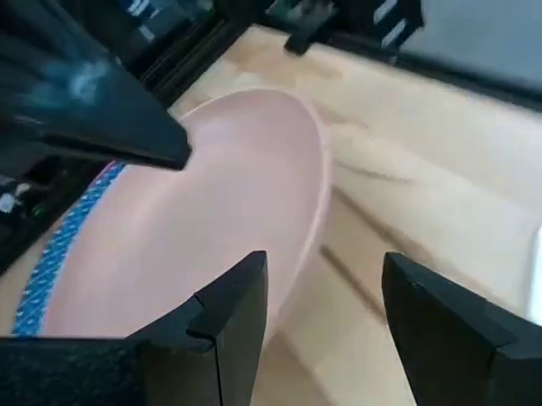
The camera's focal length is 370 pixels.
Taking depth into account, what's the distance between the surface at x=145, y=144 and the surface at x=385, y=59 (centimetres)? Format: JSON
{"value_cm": 22.6}
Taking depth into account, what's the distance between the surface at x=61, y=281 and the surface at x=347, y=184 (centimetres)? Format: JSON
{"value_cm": 19.4}
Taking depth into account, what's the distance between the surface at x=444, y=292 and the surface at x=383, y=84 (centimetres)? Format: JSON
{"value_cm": 22.9}
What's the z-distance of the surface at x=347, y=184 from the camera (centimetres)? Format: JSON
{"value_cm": 24.1}
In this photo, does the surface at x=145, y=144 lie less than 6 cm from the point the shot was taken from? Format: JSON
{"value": false}
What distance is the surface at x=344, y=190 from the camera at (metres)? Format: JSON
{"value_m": 0.239}
